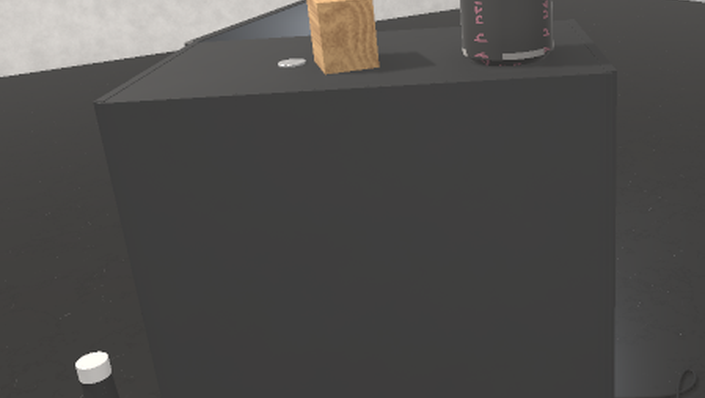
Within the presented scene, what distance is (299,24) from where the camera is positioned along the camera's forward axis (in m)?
0.989

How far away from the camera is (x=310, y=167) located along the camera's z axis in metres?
0.581

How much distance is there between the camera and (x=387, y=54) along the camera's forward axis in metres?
0.652

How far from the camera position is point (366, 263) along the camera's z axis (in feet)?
1.989

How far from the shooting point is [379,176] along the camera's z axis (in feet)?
1.893

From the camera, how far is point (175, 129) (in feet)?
1.914

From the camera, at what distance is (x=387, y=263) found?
1.982ft

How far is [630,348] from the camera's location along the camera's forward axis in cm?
110.1

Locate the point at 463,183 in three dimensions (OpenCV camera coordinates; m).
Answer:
(0.083, -0.012, 0.570)

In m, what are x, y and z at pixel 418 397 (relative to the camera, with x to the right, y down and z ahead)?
(0.055, 0.164, 0.648)

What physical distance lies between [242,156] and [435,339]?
0.209m

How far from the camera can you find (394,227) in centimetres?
59.1

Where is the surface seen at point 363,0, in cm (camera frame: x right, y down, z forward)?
(0.8, -15.1, 58.8)
